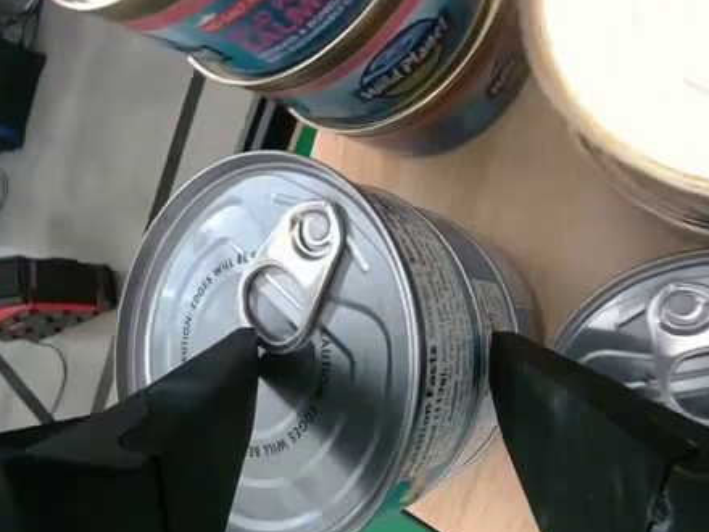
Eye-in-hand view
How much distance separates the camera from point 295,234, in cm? Depth: 10.5 cm.
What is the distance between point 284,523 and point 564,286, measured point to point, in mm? About 109 mm.
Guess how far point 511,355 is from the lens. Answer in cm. Roughly 9.6 cm.
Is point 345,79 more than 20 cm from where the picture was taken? No
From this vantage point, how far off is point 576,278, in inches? It's roughly 6.4 in from the lens.
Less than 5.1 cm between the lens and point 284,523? No
